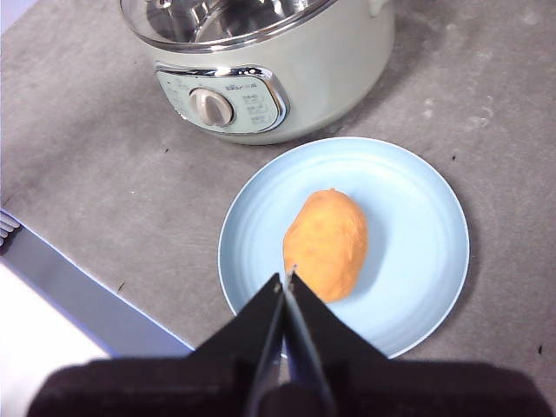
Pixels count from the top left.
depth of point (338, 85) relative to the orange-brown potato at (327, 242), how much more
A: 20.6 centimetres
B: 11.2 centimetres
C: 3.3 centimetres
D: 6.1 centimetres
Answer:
D
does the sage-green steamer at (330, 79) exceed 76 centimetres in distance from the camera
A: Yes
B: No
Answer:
B
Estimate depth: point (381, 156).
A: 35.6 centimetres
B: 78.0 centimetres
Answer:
A
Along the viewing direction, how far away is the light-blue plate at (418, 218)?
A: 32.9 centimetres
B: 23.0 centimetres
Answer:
A
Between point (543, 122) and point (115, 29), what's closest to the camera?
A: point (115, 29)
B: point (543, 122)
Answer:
B
